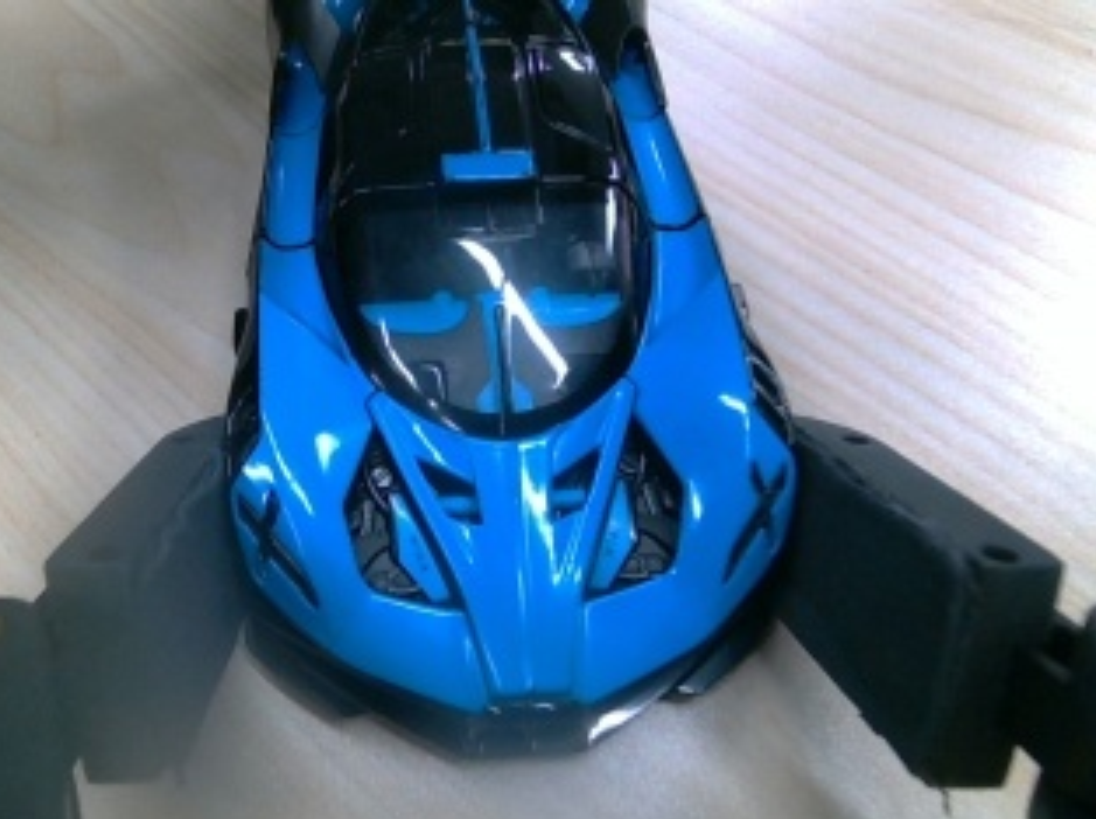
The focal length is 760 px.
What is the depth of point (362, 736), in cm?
9.5
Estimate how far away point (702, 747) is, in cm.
9.4
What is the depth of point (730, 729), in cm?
9.5
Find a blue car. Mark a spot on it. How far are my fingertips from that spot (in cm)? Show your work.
Where the fingertips would meet: pixel (500, 463), depth ≈ 11.2 cm
Blue car: pixel (509, 421), depth ≈ 7.9 cm
Ahead = object depth - fingertip depth = 7.9 - 11.2 = -3.3 cm
Right of the fingertips ≈ -0.2 cm
Down from the fingertips ≈ -0.6 cm
Straight-line distance = sqrt(ahead^2 + right^2 + down^2) = sqrt((-3.3)^2 + (-0.2)^2 + (-0.6)^2) = 3.4 cm
